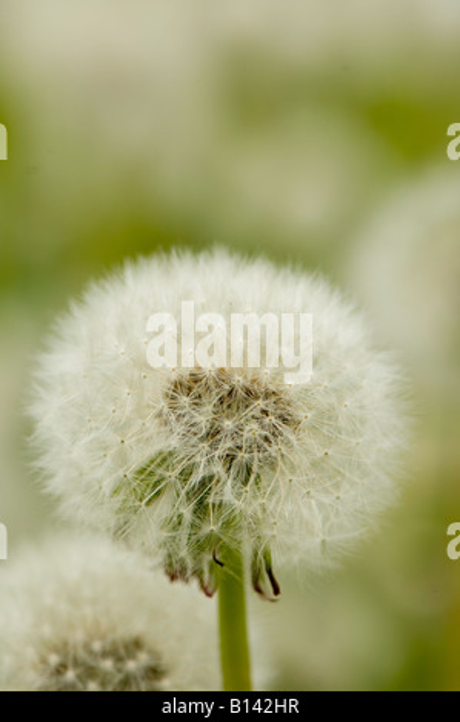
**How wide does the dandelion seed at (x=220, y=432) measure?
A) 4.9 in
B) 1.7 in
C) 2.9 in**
B

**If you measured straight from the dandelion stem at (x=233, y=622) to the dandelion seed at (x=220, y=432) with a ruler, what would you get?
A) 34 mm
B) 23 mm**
B

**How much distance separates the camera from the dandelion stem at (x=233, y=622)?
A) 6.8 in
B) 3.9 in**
A

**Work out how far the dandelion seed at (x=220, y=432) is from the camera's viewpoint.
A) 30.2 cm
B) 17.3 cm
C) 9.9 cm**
B

